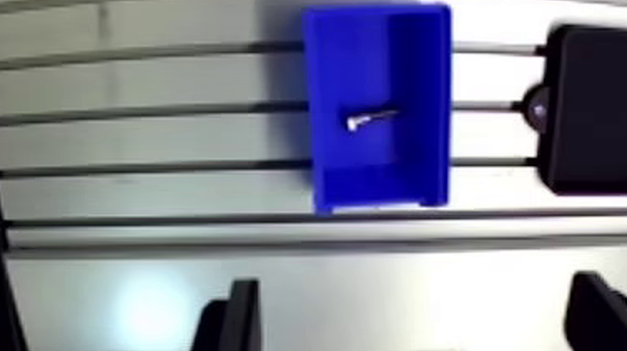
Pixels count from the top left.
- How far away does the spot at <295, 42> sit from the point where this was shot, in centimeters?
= 50.8
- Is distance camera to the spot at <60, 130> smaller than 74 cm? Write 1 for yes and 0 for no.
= 1
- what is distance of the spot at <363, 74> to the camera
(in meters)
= 0.515
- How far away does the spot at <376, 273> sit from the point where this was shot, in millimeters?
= 568
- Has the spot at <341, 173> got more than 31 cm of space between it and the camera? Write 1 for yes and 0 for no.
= 1
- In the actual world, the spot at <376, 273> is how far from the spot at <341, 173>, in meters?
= 0.101
